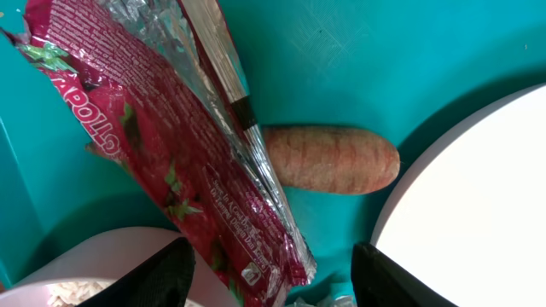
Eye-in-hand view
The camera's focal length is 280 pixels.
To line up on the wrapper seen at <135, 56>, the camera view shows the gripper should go up.
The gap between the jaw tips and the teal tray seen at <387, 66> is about 89 mm.
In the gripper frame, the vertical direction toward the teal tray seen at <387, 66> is up.
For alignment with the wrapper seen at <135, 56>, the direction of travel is left.
